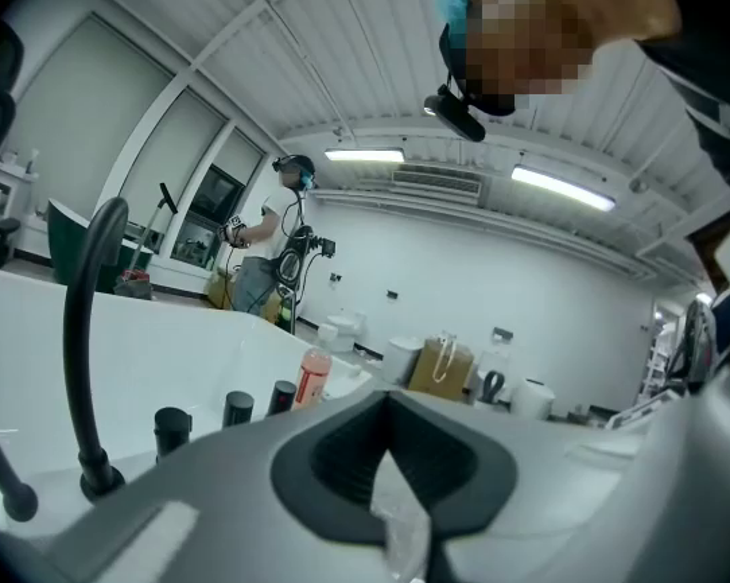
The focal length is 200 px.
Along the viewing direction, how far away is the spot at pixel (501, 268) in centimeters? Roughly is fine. 249 cm
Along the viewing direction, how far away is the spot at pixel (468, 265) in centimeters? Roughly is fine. 268 cm
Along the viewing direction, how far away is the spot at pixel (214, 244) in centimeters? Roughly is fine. 269 cm
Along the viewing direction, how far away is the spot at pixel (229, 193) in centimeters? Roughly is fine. 257 cm
